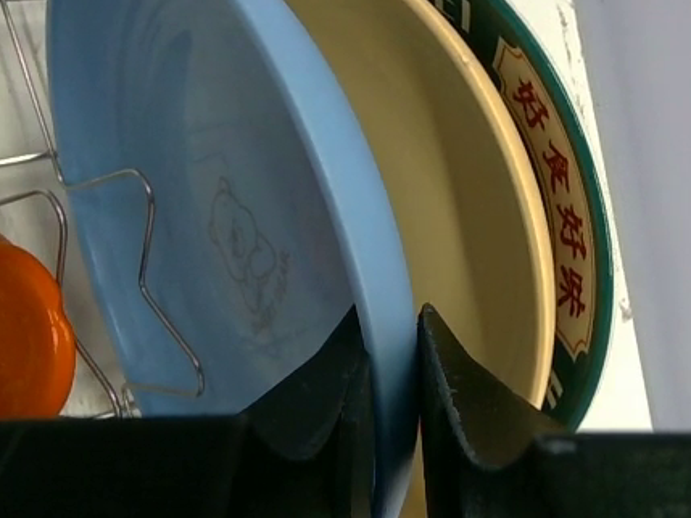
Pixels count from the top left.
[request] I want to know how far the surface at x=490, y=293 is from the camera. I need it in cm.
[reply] It's roughly 15.8 centimetres from the lens.
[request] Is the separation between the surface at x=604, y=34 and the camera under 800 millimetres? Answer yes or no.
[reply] Yes.
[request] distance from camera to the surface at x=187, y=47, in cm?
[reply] 17.8 centimetres.
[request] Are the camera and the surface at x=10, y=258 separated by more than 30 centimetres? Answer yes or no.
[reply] No.
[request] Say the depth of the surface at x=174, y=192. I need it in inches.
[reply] About 8.5 inches.
